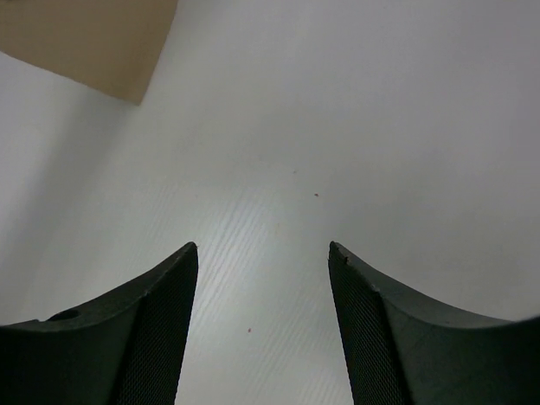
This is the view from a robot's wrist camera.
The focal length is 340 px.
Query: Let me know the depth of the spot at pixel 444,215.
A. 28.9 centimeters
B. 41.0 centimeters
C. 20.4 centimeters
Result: A
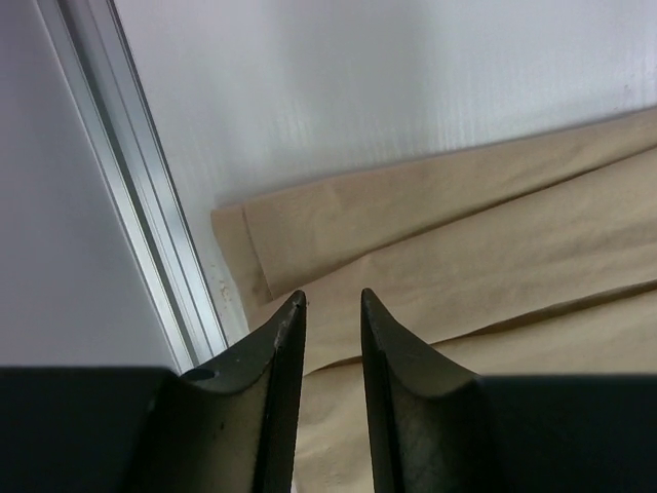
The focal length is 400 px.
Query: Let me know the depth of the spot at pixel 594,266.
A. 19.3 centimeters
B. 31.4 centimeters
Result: A
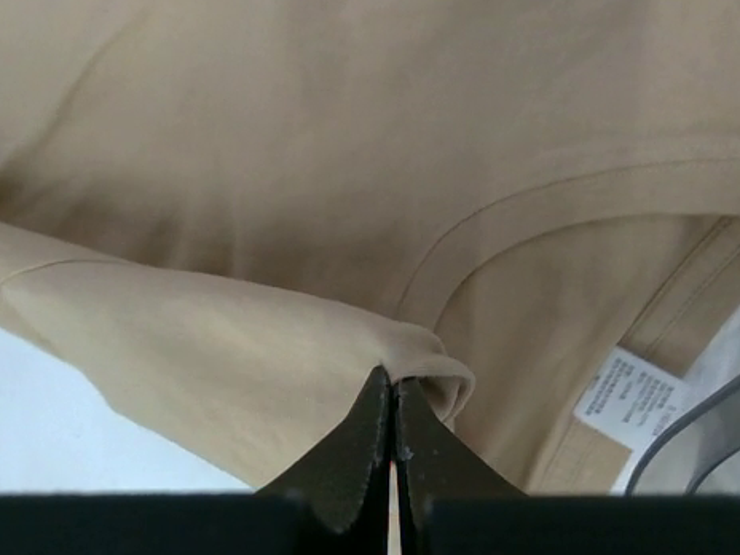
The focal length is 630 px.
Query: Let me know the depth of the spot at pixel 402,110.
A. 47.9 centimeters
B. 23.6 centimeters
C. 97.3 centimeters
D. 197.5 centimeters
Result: B
